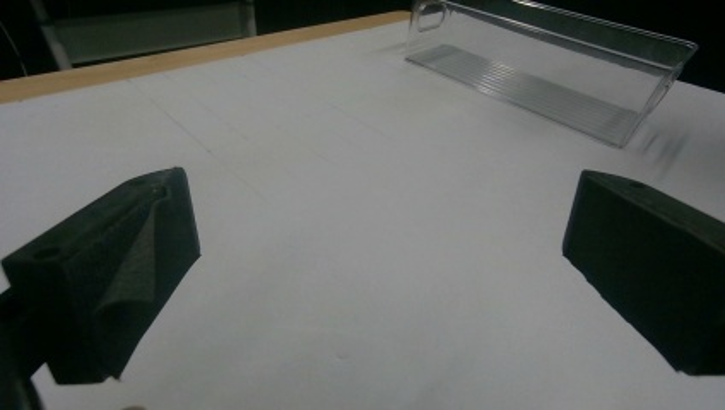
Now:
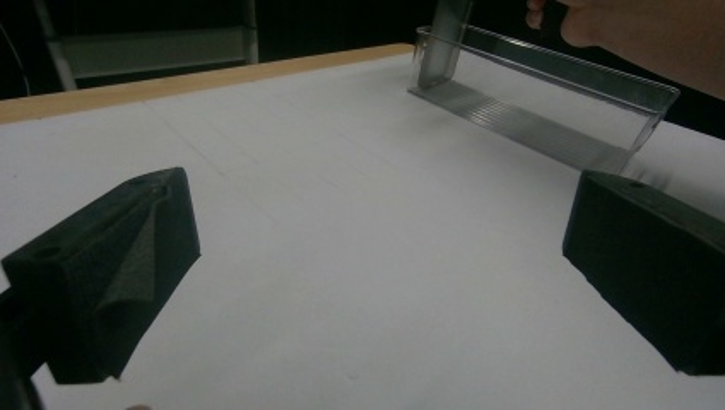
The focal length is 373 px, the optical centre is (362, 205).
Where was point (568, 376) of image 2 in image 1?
[571, 352]
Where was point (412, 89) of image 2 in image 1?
[410, 57]
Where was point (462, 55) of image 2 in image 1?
[461, 18]
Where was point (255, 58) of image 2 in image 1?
[253, 34]
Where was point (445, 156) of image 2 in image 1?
[444, 125]
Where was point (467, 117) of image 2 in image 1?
[467, 83]
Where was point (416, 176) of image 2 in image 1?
[413, 148]
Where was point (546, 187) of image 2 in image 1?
[551, 154]
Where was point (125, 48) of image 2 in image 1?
[120, 29]
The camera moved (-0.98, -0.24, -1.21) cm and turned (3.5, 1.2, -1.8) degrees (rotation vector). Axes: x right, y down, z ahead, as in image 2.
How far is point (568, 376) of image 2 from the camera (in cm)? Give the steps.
In image 1: (571, 352)
Lens distortion: small
With the camera's turn undone = (571, 352) rotated by (-3.5, -1.2, 1.8) degrees = (561, 384)
Parallax in y = 384 - 376 = 8 px, too small to triangulate
Estimated depth ~ 18.5 cm
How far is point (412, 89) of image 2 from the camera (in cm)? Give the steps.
In image 1: (410, 57)
Lens distortion: small
With the camera's turn undone = (410, 57) rotated by (-3.5, -1.2, 1.8) degrees = (405, 85)
Parallax in x = 405 - 412 = -7 px, too small to triangulate
Estimated depth ~ 46.3 cm
